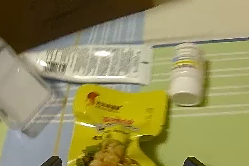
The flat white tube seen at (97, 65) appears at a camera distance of 24.0 centimeters.
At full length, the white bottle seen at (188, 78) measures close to 5.2 centimeters.
